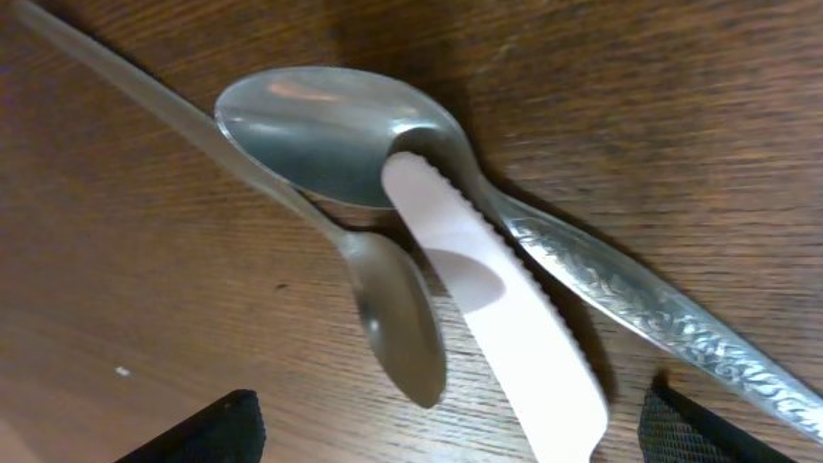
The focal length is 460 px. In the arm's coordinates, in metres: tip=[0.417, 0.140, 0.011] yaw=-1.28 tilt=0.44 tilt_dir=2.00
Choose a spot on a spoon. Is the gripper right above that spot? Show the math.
Spoon: at (389, 286)
Where the gripper would land: (484, 356)
Error right in the image ≈ -0.019 m
Error up in the image ≈ 0.020 m
Image right, in the arm's axes = (cos(yaw), sin(yaw)) = (cos(-1.28), sin(-1.28)) = (0.287, -0.958)
Image up, in the arm's axes = (-sin(yaw), cos(yaw)) = (0.958, 0.287)
Move = error right × image right + error up × image up = -0.019 × (0.287, -0.958) + 0.020 × (0.958, 0.287) = (0.014, 0.024) m
Target = tip + move = (0.417, 0.140) + (0.014, 0.024) = (0.431, 0.164) m
Length of the move = √(0.014² + 0.024²) = 0.028 m
Lined up (within 0.02 m)? 0.028 ≥ 0.02, so no
